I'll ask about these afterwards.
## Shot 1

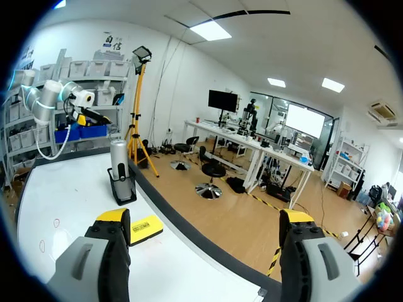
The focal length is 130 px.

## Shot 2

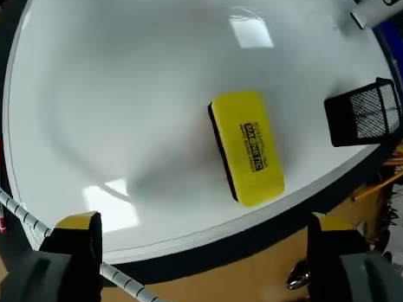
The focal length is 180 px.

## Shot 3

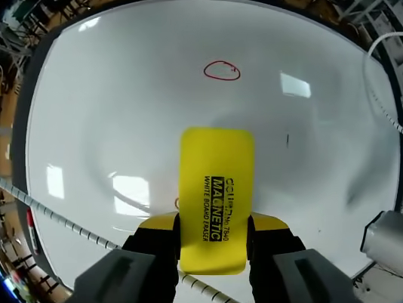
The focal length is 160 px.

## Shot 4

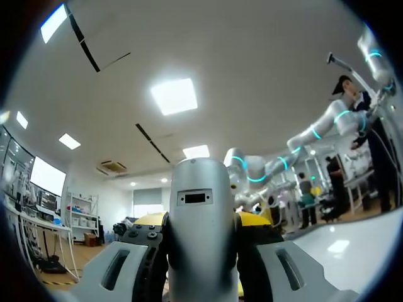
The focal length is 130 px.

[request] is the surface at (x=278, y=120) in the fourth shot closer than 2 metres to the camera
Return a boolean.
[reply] False
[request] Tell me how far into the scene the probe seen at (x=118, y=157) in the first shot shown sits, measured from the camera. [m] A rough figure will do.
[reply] 0.3 metres from the camera.
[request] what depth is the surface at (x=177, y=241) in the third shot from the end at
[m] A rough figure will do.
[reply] Close to 0.2 metres.
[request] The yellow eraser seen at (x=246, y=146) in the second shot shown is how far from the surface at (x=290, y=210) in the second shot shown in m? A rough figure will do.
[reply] About 0.1 metres apart.
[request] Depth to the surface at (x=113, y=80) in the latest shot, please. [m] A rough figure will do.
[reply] 1.3 metres, roughly.
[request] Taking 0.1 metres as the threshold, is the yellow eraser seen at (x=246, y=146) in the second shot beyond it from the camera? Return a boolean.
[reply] True
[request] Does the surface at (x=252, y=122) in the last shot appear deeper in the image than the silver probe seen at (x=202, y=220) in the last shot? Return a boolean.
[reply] True
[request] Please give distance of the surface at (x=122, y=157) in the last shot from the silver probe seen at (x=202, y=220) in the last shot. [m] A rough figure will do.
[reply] Around 3.7 metres, point to point.
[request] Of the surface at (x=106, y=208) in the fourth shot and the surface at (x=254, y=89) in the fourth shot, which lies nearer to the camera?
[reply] The surface at (x=254, y=89) in the fourth shot sits closer.
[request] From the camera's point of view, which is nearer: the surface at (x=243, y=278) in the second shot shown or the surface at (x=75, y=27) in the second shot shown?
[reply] The surface at (x=75, y=27) in the second shot shown.
